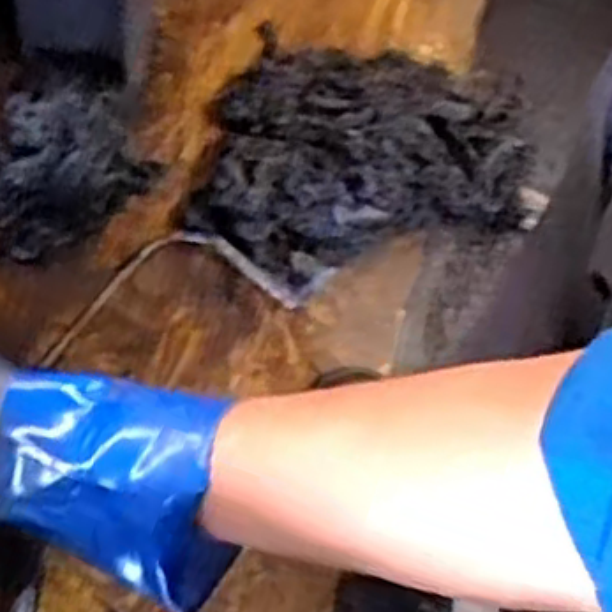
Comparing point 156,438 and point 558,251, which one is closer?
point 156,438

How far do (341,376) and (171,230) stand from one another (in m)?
0.18

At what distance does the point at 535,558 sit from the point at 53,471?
0.21m

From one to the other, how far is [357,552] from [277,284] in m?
0.41

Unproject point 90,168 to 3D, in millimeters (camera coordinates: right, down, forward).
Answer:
(-164, -105, 784)

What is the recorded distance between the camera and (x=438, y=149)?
83.7 centimetres

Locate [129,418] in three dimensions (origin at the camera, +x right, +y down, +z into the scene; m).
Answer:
(-0.081, 0.051, 0.475)

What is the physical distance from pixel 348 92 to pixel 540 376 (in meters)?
0.51

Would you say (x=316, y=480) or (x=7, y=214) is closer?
(x=316, y=480)

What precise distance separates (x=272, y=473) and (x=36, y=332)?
0.42 meters

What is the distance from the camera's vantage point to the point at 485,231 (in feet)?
2.89

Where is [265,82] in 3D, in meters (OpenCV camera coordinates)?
(-0.035, -0.187, 0.876)

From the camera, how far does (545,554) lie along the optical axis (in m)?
0.41

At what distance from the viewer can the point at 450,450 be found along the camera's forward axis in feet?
1.36

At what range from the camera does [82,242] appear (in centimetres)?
83.3

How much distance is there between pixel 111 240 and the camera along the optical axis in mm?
836

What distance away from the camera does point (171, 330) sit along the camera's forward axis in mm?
816

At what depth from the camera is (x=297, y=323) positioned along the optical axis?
83.8 cm

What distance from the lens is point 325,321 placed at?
0.84 metres

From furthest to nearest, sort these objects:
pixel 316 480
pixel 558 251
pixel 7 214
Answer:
pixel 7 214
pixel 558 251
pixel 316 480

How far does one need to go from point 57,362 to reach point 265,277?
0.17 metres

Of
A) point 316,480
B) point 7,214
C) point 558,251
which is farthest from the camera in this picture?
point 7,214

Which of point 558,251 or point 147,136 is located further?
point 147,136
